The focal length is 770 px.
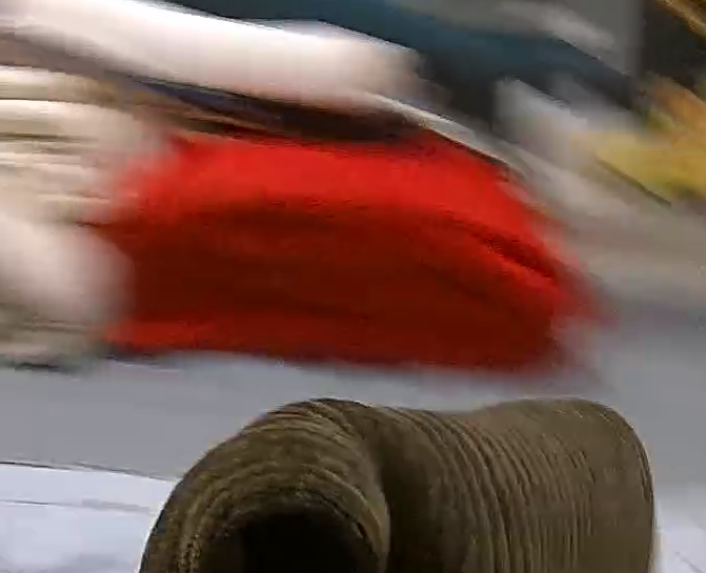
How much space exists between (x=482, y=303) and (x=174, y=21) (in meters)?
0.538

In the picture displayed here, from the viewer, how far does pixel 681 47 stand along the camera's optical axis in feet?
6.509

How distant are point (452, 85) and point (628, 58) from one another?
1180mm

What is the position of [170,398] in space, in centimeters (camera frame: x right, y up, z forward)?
(-19.3, -11.8, 81.3)

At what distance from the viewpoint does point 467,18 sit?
104.3 cm

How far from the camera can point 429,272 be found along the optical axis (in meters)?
0.904

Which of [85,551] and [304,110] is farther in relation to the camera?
[304,110]

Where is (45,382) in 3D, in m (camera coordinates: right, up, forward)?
(-0.347, -0.103, 0.839)

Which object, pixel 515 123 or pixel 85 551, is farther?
pixel 515 123

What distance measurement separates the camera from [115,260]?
924 millimetres

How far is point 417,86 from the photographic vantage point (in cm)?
102.9

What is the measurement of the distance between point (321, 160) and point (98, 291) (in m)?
0.310

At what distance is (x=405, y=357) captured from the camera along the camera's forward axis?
941 millimetres

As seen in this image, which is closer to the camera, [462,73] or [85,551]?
[85,551]

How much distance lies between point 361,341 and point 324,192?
18.4 cm

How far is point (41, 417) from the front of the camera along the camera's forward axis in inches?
29.24

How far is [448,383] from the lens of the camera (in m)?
0.898
